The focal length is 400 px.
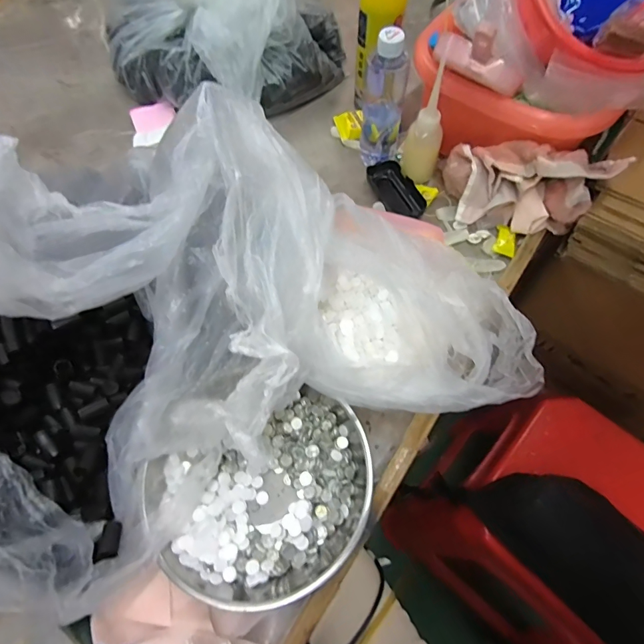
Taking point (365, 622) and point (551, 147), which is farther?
point (551, 147)

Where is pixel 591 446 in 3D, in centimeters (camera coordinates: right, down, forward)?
(40.6, 18.7, 59.2)

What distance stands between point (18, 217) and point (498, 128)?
1.813 ft

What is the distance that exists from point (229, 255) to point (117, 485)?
0.825 ft

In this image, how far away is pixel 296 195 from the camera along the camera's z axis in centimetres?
35.9

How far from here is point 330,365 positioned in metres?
0.406

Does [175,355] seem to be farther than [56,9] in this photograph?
No

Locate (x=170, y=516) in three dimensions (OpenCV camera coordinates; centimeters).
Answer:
(-14.6, 18.9, 38.0)

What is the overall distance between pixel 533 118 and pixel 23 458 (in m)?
0.687

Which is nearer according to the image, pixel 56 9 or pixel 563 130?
pixel 563 130

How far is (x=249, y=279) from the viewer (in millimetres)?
361

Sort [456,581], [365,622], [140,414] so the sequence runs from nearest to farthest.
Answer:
[140,414]
[365,622]
[456,581]

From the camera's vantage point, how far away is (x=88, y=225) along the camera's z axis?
1.197 ft

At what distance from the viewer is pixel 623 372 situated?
0.659 meters

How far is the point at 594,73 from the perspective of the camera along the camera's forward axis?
460mm

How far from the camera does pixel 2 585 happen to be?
32.0cm

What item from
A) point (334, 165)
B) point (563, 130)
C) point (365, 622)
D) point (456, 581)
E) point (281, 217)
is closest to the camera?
point (281, 217)

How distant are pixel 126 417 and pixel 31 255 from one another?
0.167 meters

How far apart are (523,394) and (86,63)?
37.17 inches

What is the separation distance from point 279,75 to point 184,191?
16.76 inches

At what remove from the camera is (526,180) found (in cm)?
51.5

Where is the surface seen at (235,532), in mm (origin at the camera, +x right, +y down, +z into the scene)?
(-88, 213, 396)

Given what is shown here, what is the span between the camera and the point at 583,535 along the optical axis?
51.5cm
